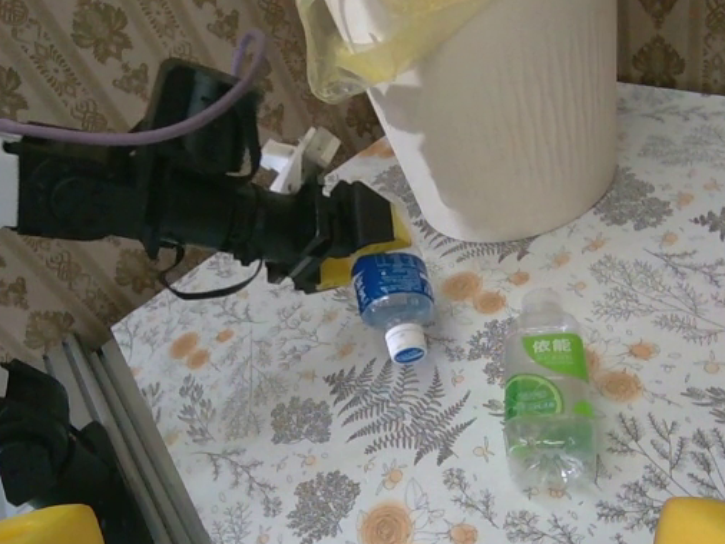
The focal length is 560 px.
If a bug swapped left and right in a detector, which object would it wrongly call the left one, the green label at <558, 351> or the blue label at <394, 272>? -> The green label
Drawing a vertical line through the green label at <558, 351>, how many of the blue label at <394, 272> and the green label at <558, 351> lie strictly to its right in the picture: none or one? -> None
